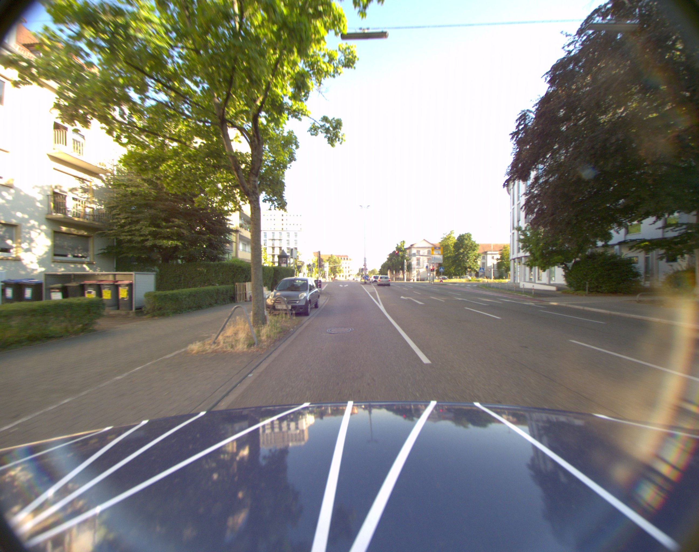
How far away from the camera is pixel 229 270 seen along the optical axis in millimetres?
14437

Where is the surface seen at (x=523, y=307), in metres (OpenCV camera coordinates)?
(9.41, 1.55, 13.36)

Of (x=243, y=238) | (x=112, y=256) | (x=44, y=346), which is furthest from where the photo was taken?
(x=243, y=238)

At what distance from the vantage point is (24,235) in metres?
10.5

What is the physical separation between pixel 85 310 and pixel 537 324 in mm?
13267

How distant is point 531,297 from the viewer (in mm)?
19667

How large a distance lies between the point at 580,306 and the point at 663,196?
20.4ft

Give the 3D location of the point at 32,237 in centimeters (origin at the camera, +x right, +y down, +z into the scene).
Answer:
(-1399, -183, 1078)

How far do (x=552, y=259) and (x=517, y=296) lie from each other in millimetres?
4128

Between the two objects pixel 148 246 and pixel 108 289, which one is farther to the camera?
pixel 148 246

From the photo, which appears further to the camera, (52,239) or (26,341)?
(52,239)

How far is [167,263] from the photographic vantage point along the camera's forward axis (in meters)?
15.5

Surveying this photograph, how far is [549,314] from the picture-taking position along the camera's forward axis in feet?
36.2

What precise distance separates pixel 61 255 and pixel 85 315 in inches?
378

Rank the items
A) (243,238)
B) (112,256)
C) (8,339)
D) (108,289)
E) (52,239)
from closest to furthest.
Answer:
(8,339) → (108,289) → (52,239) → (112,256) → (243,238)

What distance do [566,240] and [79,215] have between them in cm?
2488

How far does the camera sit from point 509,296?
20310mm

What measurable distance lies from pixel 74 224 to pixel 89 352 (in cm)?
1133

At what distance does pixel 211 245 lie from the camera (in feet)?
49.9

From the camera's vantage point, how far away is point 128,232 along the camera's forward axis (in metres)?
12.9

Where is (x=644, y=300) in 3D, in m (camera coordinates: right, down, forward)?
(17.88, 1.32, 14.93)

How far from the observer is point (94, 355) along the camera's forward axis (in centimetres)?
508

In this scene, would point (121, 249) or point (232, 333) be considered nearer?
point (232, 333)
